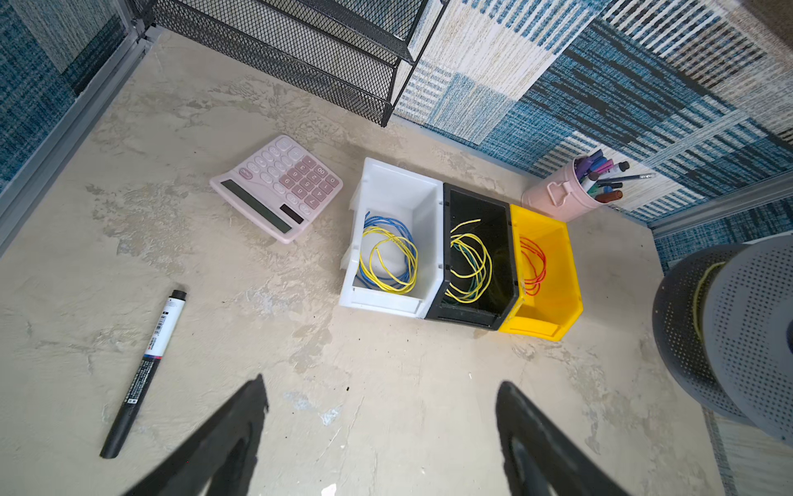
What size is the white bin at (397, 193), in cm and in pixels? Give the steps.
True size ≈ 18.4 cm
Edge pixels: (385, 312), (407, 170)
Size in the image = √((407 − 385)² + (312 − 170)²) = 144 px
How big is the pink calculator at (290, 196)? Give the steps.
True size ≈ 12.0 cm
Edge pixels: (247, 158), (315, 218)
Size in the image = √((315 − 247)² + (218 − 158)²) = 91 px
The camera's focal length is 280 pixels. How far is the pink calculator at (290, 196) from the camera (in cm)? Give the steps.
Depth = focal length × true size ÷ size in the image = 280 × 12.0 ÷ 91 = 36.9 cm
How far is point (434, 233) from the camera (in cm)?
38.3
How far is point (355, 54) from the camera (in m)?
0.441
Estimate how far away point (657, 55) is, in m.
0.417
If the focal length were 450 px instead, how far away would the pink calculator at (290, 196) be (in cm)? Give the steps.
Depth = focal length × true size ÷ size in the image = 450 × 12.0 ÷ 91 = 59.3 cm
